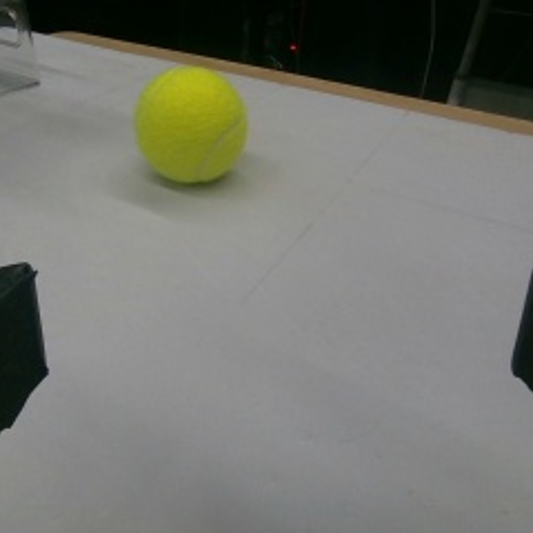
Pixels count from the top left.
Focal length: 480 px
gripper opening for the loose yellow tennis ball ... 6 cm.
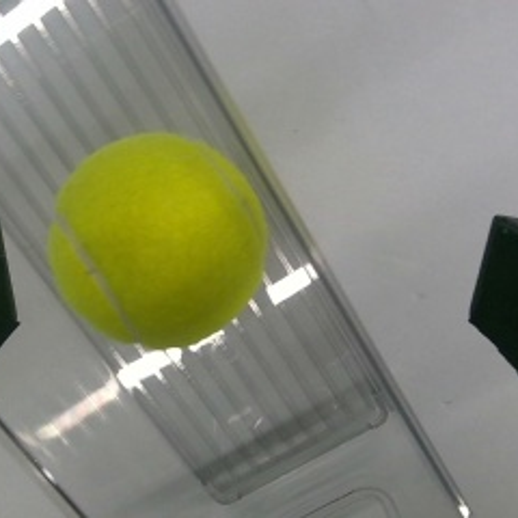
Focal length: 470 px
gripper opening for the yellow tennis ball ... 6 cm.
